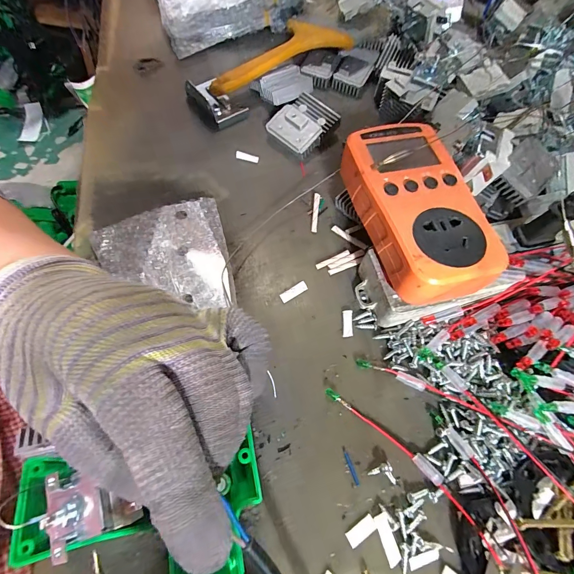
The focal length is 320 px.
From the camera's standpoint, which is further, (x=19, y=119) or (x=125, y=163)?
(x=19, y=119)

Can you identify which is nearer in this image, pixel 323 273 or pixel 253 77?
pixel 323 273

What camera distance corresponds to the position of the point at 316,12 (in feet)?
1.215

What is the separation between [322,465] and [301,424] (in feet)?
0.085

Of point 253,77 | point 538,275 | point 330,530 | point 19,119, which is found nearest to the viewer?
point 330,530

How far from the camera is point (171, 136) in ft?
0.960

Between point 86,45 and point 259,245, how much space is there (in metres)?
0.955

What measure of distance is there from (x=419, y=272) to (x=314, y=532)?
0.518ft

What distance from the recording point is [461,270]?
0.576 ft

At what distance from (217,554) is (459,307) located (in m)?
0.197

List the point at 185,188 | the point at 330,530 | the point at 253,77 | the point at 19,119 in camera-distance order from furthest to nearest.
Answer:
the point at 19,119 → the point at 253,77 → the point at 185,188 → the point at 330,530

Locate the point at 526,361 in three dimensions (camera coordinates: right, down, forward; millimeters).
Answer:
(148, 46, 196)

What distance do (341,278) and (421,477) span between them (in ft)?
0.459

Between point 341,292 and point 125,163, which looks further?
point 125,163

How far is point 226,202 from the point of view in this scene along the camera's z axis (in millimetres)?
272

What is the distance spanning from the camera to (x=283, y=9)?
0.353 metres

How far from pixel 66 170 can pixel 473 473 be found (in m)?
1.519

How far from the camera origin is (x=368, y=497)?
0.619 ft

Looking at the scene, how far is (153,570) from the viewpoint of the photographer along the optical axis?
168 mm

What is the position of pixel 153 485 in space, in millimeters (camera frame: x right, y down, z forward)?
(-40, 59, 94)

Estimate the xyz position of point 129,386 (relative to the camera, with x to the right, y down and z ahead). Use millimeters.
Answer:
(-49, 31, 98)

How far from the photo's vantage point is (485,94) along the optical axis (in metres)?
0.295

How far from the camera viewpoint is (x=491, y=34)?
0.384 metres
